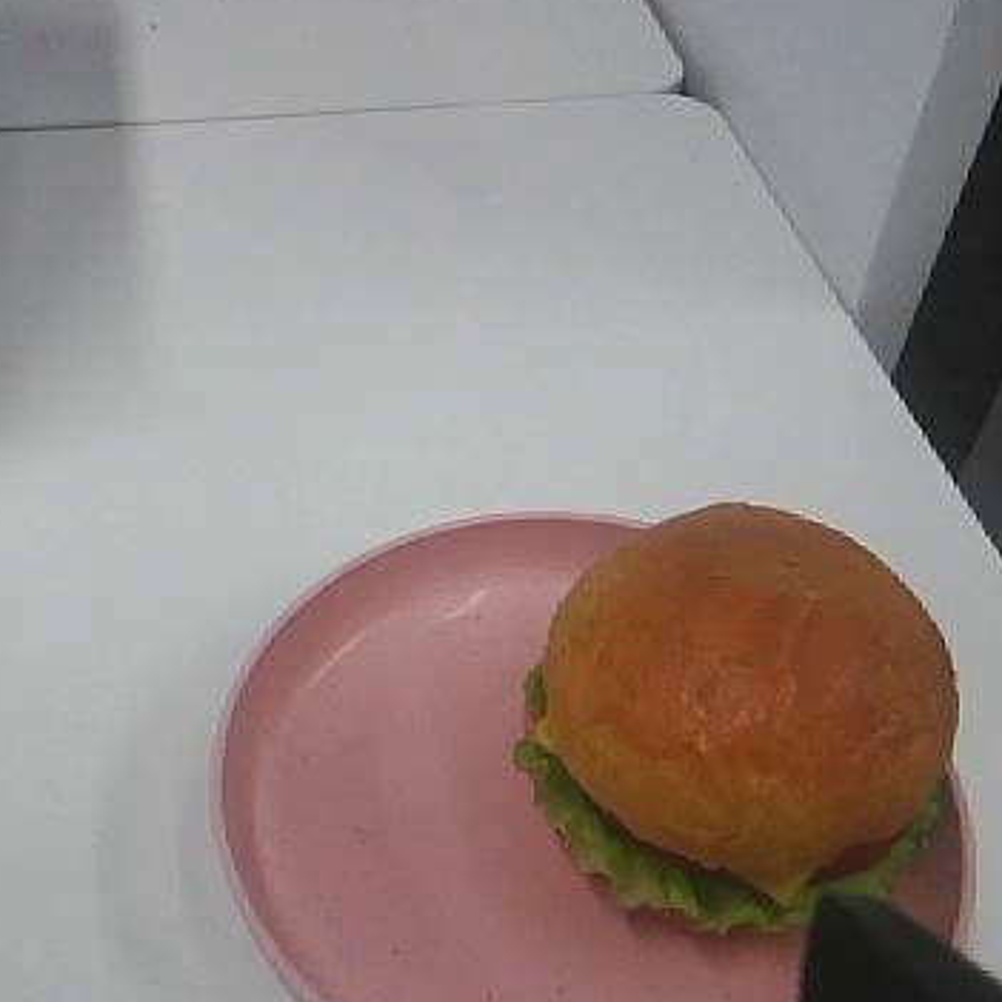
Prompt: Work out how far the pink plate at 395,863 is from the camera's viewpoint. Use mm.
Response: The depth is 385 millimeters.

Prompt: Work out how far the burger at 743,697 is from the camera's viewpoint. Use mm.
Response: The depth is 314 millimeters.

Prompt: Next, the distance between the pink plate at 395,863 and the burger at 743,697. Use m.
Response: Best guess: 0.11 meters.

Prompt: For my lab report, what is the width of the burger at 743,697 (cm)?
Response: Around 10 centimeters, I'd say.

